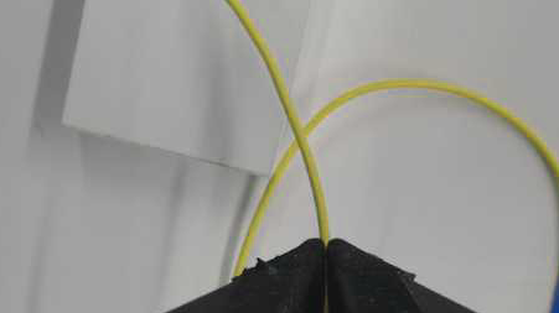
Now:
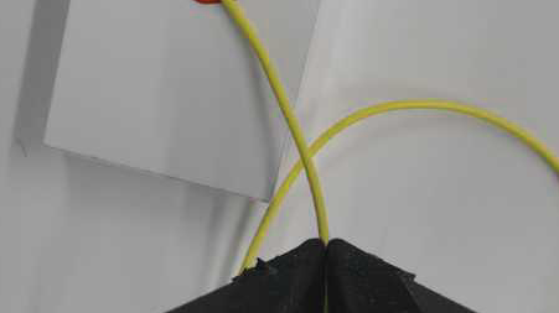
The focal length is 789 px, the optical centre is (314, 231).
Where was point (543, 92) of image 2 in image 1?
[522, 75]
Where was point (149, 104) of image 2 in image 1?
[158, 86]
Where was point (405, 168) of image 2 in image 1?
[395, 148]
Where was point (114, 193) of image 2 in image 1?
[124, 173]
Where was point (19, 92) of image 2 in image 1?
[35, 79]
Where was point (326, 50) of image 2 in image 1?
[320, 37]
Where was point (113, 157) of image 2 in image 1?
[125, 136]
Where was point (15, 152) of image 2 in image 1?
[31, 136]
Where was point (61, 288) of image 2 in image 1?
[75, 263]
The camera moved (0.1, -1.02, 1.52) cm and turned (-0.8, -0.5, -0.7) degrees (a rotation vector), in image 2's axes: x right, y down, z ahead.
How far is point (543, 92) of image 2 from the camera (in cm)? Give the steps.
In image 1: (522, 75)
Lens distortion: small
Without the rotation = (522, 75) rotated by (0.8, 0.5, 0.7) degrees = (532, 66)
Parallax in y = 66 - 92 = -26 px
Pixels from centre = 66 - 231 = -165 px
Depth = (focal length * move down - pixels from centre * move ahead) / parallax = (789 * (-1.02) - (-165) * 1.52) / (-26) = (-804.78 - (-250.8)) / (-26) = -553.98 / (-26) = 21.3 cm
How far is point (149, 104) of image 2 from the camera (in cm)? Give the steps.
In image 1: (158, 86)
Lens distortion: small
Without the rotation = (158, 86) rotated by (0.8, 0.5, 0.7) degrees = (167, 73)
Parallax in y = 73 - 104 = -31 px
Pixels from centre = 73 - 231 = -158 px
Depth = (focal length * move down - pixels from centre * move ahead) / parallax = (789 * (-1.02) - (-158) * 1.52) / (-31) = (-804.78 - (-240.16)) / (-31) = -564.62 / (-31) = 18.2 cm
